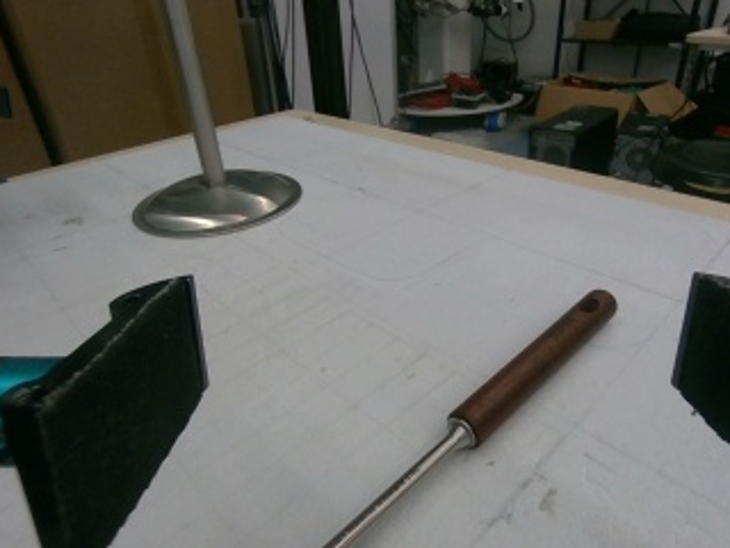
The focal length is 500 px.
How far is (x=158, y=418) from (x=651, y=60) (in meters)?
3.524

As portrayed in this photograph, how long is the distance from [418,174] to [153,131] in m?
1.707

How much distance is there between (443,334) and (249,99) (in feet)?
6.648

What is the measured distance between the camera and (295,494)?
18.5 cm

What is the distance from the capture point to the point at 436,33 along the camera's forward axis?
9.764ft

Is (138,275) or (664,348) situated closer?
(664,348)

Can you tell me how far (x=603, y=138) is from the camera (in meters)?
1.736

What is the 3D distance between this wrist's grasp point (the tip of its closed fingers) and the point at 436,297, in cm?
18.0

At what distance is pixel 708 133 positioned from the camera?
2458 mm

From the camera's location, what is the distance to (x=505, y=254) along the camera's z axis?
1.064 feet

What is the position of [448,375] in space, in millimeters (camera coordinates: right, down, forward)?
(39, 48, 233)

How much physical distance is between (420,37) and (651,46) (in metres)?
1.363

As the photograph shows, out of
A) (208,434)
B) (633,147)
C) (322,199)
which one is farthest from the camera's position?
(633,147)

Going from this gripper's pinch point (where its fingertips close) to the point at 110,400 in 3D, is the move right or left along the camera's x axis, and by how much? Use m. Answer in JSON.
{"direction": "left", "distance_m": 0.046}

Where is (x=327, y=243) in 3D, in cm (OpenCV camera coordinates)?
(-2.7, -2.3, 36.5)

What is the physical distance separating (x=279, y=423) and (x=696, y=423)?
172 mm

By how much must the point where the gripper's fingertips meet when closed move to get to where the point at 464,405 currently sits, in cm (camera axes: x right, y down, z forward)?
(2.7, 4.7, 8.8)

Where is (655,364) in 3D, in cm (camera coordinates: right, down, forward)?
(13.5, 4.2, 22.4)

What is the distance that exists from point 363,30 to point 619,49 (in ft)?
5.658

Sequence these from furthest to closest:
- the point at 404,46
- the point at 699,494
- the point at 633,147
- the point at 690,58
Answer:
the point at 404,46, the point at 690,58, the point at 633,147, the point at 699,494

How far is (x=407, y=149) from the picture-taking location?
553mm

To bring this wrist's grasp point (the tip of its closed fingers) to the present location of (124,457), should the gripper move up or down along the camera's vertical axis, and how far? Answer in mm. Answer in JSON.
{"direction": "down", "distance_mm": 18}

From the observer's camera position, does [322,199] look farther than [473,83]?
No

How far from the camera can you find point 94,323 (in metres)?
0.300

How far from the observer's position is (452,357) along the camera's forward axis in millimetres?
243

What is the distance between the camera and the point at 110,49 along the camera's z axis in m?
1.706

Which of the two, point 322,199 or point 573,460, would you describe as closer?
point 573,460
